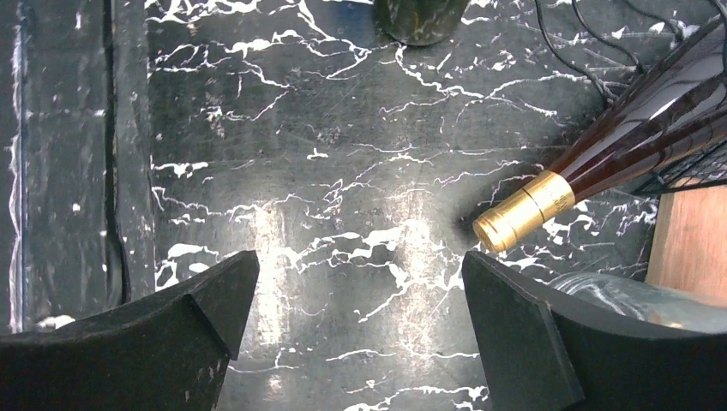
If the hand sits mid-frame, which side of it, left or right, has more room to spare because of the gold cap at (543, 199)? Return JSON.
Answer:
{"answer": "left"}
If a person has spotted the gold cap at (543, 199), is looking rightward in the picture the right advice for finding the amber bottle at (664, 120)? Return JSON.
Answer:
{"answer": "yes"}
